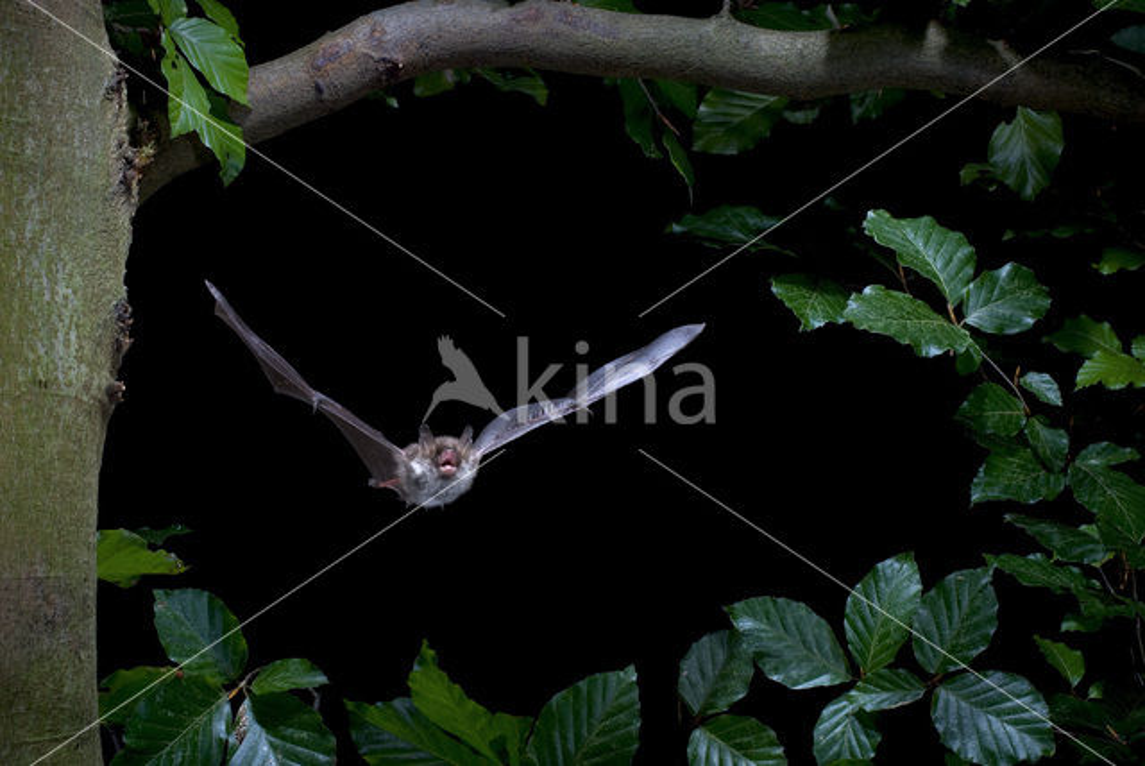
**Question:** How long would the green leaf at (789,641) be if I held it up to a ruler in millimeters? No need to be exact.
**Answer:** That's around 68 millimeters.

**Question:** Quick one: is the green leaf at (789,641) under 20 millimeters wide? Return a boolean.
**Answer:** False

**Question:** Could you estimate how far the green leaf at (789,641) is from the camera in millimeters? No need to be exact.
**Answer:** That's 720 millimeters.

